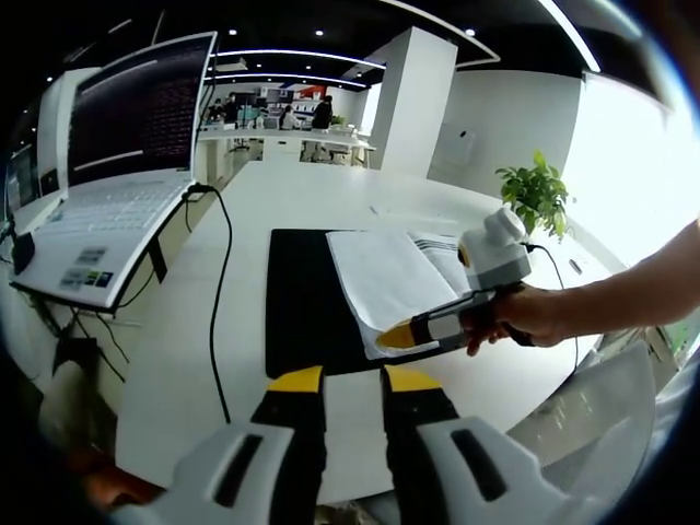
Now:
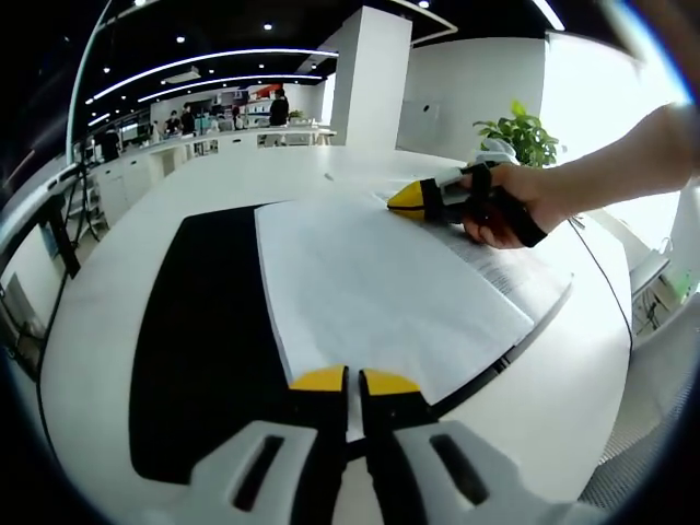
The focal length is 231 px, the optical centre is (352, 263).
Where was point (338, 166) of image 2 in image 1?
[380, 198]
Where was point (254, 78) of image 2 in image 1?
[299, 77]
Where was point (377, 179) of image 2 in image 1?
[409, 217]
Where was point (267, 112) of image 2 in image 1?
[309, 112]
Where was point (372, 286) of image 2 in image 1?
[399, 296]
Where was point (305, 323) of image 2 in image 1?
[365, 309]
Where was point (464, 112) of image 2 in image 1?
[497, 142]
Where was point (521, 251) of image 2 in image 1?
hidden
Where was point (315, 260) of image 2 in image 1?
[369, 278]
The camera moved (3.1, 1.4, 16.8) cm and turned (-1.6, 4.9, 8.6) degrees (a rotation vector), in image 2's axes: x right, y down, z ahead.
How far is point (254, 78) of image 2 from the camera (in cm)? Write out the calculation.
Match in image 1: (299, 77)
Lens distortion: too large to triangulate
Estimated depth ≈ 451.6 cm
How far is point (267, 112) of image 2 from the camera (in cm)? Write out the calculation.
Match in image 1: (309, 112)
Lens distortion: too large to triangulate
Estimated depth ≈ 372.1 cm
